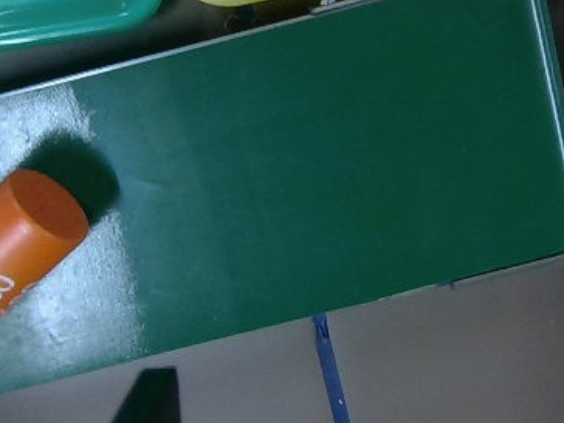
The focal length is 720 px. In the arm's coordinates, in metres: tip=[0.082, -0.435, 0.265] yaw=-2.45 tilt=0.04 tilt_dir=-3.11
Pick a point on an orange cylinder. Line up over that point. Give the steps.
Orange cylinder: pixel (30, 222)
Where the gripper would land: (352, 181)
Error right in the picture ≈ -0.150 m
Error up in the picture ≈ -0.010 m
Picture right, in the arm's axes = (cos(yaw), sin(yaw)) = (cos(-2.45), sin(-2.45)) = (-0.770, -0.638)
Picture up, in the arm's axes = (-sin(yaw), cos(yaw)) = (0.638, -0.770)
Move = error right × picture right + error up × picture up = -0.150 × (-0.770, -0.638) + (-0.010) × (0.638, -0.770) = (0.109, 0.103) m
New position = tip + move = (0.082, -0.435) + (0.109, 0.103) = (0.191, -0.332) m
Length of the move = √(0.109² + 0.103²) = 0.150 m
Lined up already (within 0.02 m)? 0.150 ≥ 0.02, so no
